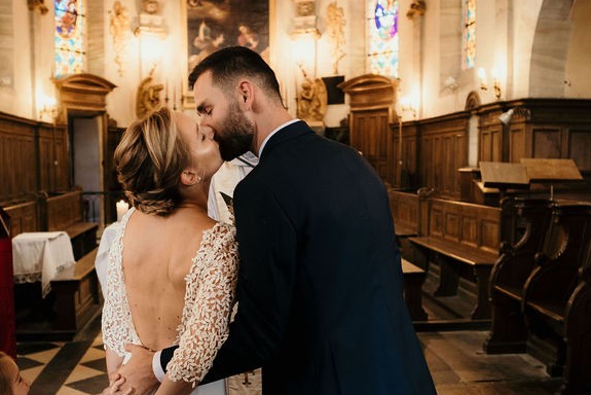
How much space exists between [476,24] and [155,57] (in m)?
7.82

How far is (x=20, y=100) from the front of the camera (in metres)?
11.6

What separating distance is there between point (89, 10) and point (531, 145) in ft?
34.3

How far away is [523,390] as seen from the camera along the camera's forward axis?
4.79 meters

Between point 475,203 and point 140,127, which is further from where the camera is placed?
point 475,203

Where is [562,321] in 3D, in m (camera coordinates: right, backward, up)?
(1.87, -4.74, -0.87)

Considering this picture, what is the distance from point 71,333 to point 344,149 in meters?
5.54

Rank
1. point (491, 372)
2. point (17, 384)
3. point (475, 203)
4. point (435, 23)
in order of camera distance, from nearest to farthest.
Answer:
point (17, 384)
point (491, 372)
point (475, 203)
point (435, 23)

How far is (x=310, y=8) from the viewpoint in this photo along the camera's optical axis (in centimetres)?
1582

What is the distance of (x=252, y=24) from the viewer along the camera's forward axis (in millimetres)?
15994

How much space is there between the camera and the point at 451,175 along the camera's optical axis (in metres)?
11.4

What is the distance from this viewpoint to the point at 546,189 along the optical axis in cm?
771

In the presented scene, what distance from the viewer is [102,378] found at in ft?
17.5

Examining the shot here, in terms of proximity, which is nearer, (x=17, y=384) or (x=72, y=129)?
(x=17, y=384)

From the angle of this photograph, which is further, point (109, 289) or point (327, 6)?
point (327, 6)

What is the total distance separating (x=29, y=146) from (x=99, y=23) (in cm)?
418

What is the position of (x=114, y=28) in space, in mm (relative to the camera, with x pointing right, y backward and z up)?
(-3950, -15068, 3673)

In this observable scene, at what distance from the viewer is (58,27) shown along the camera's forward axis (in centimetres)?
1412

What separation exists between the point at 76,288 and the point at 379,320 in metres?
5.63

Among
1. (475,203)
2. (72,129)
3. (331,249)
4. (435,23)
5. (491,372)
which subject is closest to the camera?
(331,249)

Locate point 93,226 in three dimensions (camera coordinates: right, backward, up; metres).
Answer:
(-3.52, -11.80, -0.52)

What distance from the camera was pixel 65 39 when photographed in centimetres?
1436

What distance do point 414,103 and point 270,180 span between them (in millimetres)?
11767
